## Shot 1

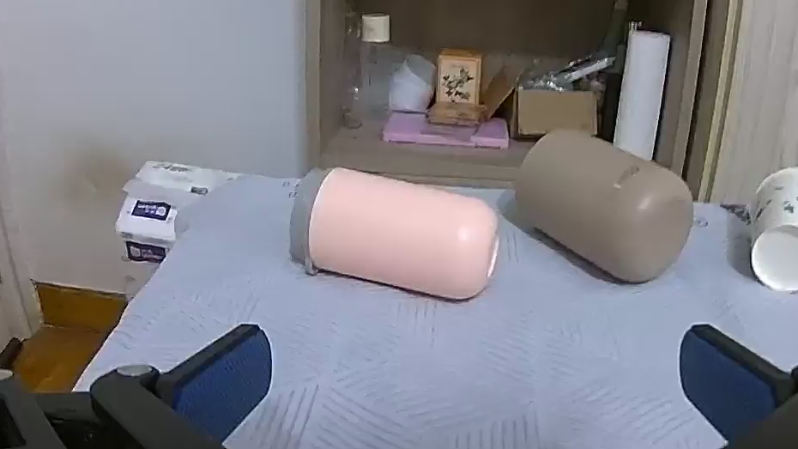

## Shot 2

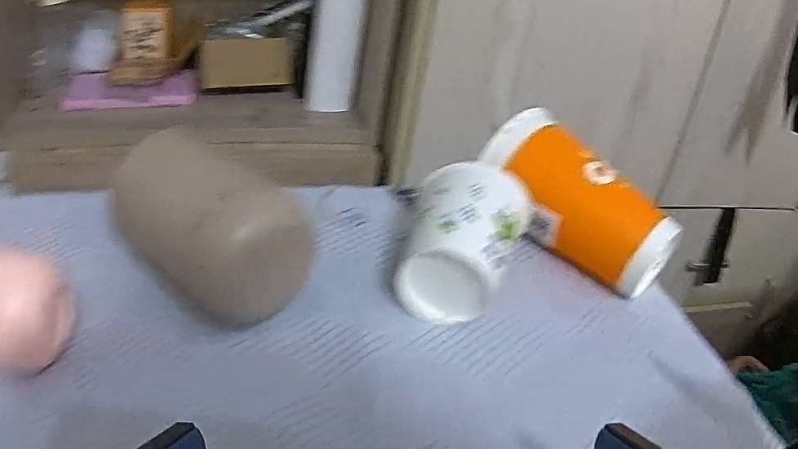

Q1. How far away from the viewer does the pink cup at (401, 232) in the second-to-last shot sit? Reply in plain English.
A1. Approximately 35.1 cm.

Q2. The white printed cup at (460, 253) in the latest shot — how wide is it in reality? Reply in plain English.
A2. Close to 6.2 cm.

